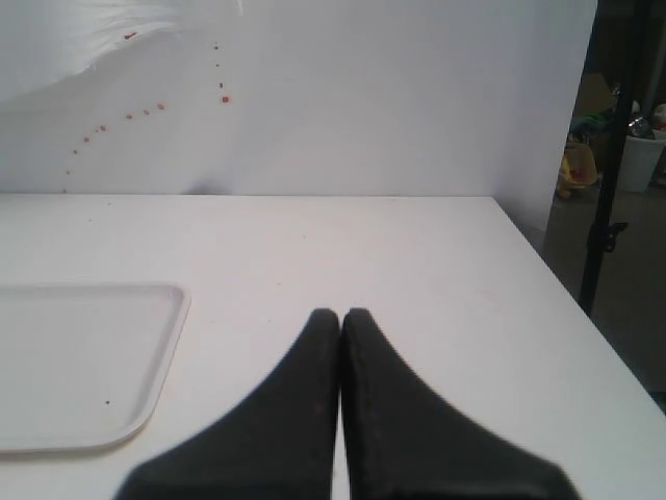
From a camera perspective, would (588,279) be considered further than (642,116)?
No

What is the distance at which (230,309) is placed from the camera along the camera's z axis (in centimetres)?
48.1

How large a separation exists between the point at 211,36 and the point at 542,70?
0.411 metres

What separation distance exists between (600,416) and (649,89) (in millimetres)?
3278

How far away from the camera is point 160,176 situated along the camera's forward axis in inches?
28.17

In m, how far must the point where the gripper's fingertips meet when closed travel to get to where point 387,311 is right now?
0.367

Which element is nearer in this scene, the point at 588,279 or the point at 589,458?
the point at 589,458

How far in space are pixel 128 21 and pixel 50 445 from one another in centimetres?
45.8

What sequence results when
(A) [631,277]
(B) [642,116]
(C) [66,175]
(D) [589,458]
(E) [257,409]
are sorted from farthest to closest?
1. (B) [642,116]
2. (A) [631,277]
3. (C) [66,175]
4. (D) [589,458]
5. (E) [257,409]

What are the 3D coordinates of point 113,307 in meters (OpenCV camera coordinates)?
(-0.202, 0.073, 0.478)

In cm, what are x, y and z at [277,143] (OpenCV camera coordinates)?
(-7.4, -11.6, 69.4)

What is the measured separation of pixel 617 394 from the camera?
0.390m

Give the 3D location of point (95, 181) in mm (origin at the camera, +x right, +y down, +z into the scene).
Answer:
(-329, -66, 718)

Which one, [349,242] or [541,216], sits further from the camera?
[541,216]

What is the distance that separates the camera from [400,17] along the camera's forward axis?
618mm

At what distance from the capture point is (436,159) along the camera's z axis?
2.323 feet

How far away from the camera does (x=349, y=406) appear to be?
0.313ft

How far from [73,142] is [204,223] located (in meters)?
0.218

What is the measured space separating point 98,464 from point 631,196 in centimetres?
276.9

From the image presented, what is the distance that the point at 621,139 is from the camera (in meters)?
0.688

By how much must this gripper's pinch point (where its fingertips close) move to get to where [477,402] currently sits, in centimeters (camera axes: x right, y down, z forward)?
(10.5, 9.4, 26.0)

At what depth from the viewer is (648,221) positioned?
228.6cm

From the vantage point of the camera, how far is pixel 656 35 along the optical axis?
290.3cm

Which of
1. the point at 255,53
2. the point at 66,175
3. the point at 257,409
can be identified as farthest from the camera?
the point at 66,175

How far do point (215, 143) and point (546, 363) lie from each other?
0.484m

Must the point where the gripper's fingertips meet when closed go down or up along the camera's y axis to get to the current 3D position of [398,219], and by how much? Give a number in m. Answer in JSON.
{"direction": "up", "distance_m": 0.047}

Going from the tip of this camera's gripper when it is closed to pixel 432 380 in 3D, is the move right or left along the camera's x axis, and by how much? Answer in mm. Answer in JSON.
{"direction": "right", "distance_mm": 76}
